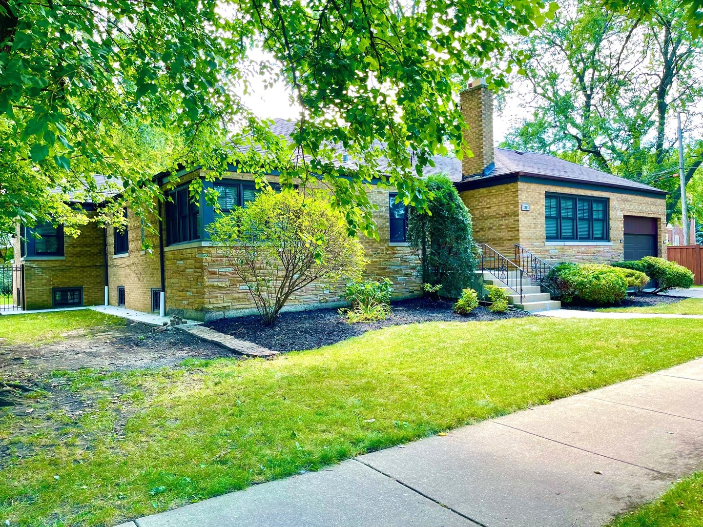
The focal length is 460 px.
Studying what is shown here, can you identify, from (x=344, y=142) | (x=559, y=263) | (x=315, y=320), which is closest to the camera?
(x=344, y=142)

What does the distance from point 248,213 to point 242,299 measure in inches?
108

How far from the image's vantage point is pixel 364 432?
4.08 meters

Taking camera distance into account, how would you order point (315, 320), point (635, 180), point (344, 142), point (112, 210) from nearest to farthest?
point (344, 142) < point (112, 210) < point (315, 320) < point (635, 180)

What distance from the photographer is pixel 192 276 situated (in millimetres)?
11406

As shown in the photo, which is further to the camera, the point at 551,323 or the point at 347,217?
the point at 551,323

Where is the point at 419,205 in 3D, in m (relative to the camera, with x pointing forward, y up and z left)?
(5.34, 0.67, -0.78)

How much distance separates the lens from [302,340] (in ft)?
28.2

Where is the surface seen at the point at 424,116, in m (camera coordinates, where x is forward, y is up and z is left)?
(4.57, 1.45, -0.72)

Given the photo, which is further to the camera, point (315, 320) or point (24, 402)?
point (315, 320)

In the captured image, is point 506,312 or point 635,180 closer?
point 506,312

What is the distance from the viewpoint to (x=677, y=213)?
34.9 m

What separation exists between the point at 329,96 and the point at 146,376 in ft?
14.8

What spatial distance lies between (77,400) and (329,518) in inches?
158

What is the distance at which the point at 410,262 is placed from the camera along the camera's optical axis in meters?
14.1

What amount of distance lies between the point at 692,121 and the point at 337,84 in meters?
31.7

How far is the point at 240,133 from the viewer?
6.87 m

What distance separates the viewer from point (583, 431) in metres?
4.10

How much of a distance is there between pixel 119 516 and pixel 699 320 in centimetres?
1099

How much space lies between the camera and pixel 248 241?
31.6ft

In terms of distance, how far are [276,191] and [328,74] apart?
755cm

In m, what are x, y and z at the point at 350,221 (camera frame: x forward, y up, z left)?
(5.31, 0.48, 0.01)

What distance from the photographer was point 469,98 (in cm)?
1606
